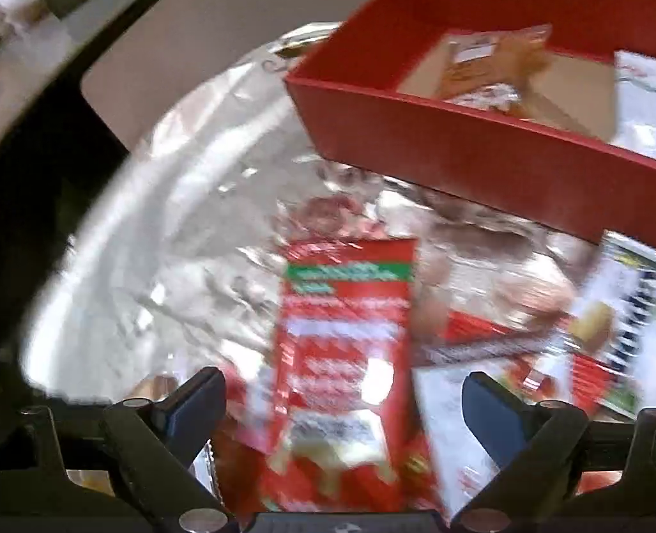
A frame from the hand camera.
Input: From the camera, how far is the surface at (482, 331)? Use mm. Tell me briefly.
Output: Seen from the camera, the surface at (482, 331) lies at a depth of 195 mm.
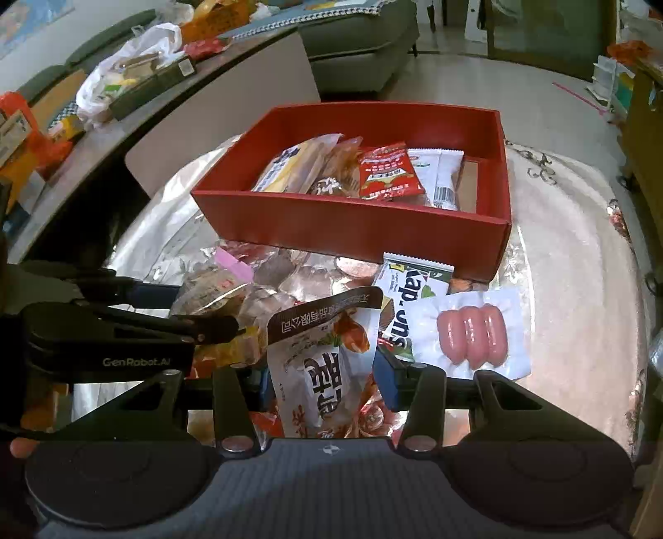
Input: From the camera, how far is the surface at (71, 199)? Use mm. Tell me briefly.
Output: Seen from the camera, the surface at (71, 199) lies at a depth of 291 mm.
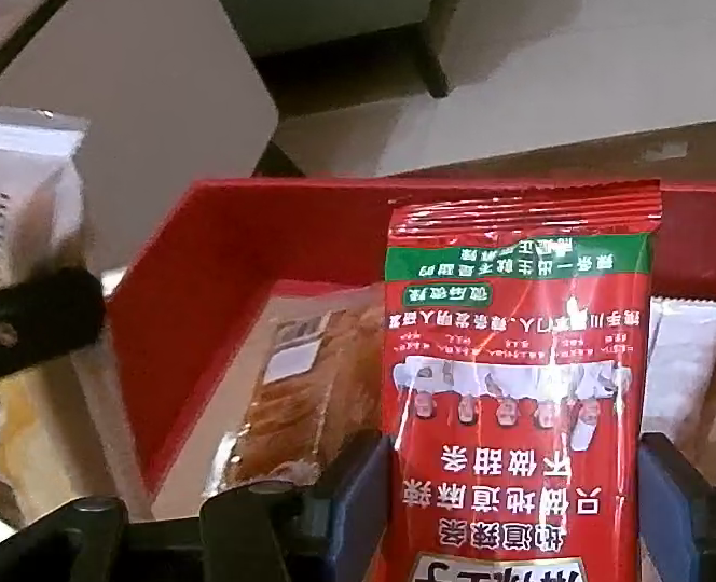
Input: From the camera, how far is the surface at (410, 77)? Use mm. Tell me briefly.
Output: Seen from the camera, the surface at (410, 77) lies at a depth of 1025 mm.
